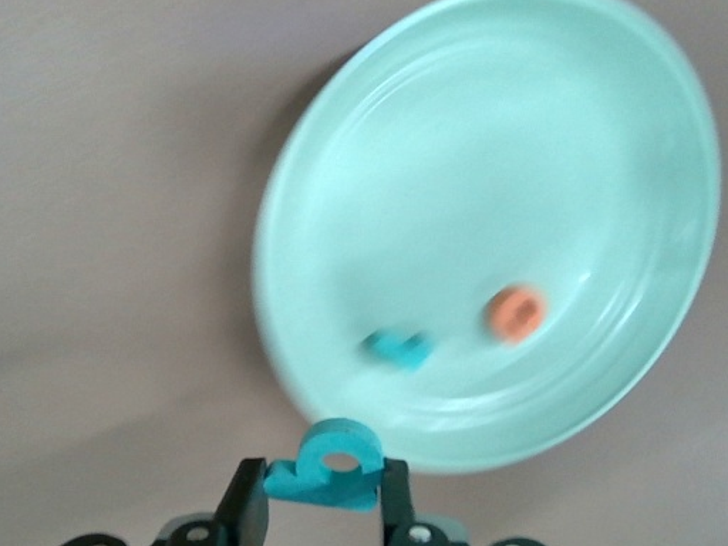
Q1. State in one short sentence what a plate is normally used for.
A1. A plate is normally used for serving or holding food.

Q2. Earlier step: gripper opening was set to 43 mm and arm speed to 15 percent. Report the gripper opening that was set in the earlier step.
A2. 43 mm

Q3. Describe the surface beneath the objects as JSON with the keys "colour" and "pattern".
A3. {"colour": "greyish beige", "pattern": "plain"}

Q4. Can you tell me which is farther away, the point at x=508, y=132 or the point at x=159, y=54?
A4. The point at x=508, y=132

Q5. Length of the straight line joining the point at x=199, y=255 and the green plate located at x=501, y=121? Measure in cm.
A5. 13 centimeters

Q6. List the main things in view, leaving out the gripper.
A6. Plate, orange ring-like piece, two blue pieces

